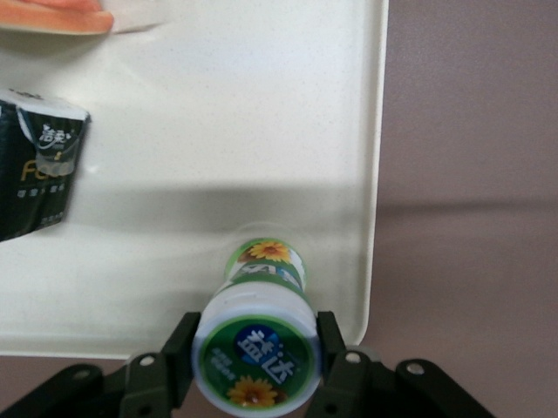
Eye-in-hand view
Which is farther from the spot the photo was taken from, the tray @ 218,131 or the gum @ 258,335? tray
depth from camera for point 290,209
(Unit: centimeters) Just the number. 20.4
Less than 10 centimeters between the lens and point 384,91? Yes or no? no
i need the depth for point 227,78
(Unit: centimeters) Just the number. 18.9
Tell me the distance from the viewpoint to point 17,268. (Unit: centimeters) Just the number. 22.1
